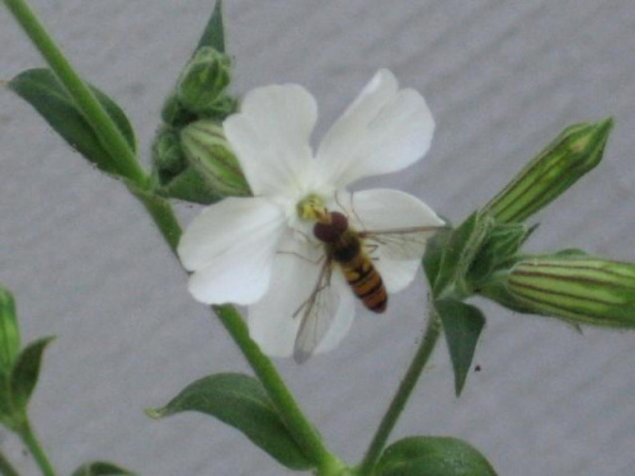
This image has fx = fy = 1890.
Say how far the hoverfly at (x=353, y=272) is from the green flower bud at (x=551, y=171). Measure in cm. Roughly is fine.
Estimated: 3 cm.
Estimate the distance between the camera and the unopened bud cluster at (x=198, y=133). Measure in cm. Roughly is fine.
Somewhere near 18 cm.
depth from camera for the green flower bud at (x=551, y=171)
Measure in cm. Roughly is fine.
19 cm from the camera.
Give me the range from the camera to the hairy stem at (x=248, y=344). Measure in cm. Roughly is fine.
Maybe 19 cm.
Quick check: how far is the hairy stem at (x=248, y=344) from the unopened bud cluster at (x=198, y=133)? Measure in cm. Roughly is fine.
Approximately 3 cm.
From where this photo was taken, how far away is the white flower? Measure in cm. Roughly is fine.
Approximately 17 cm.
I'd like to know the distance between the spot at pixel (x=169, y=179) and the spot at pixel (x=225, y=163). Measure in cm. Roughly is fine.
About 1 cm apart.
